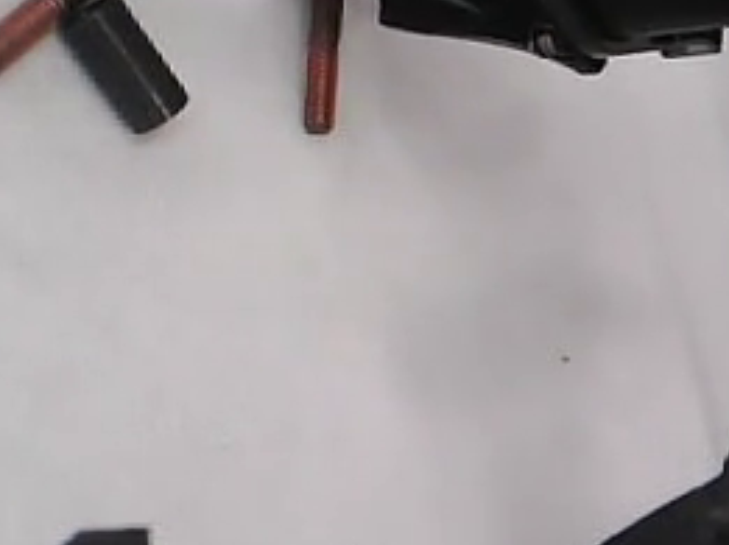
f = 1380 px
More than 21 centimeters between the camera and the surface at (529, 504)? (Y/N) Y
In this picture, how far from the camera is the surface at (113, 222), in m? 0.364 meters
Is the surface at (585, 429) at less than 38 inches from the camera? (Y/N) Y
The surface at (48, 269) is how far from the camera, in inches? 13.7 inches
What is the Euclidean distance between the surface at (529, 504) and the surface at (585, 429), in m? 0.043 meters
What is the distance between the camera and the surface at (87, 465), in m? 0.347 meters
